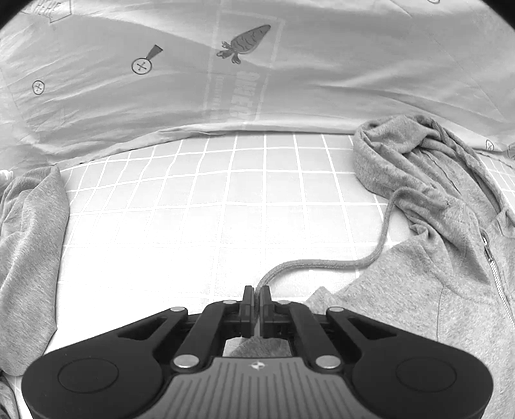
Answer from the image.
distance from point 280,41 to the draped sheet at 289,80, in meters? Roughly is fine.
0.06 meters.
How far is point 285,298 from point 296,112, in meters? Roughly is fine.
0.26 meters.
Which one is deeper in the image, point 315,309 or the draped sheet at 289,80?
The draped sheet at 289,80.
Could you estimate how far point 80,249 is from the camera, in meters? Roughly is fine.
0.21 meters.
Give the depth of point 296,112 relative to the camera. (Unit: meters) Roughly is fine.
0.31 meters.
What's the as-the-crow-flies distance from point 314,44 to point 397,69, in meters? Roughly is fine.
0.13 meters.
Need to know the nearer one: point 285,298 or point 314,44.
Point 285,298.
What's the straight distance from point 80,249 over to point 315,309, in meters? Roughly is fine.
0.25 meters.
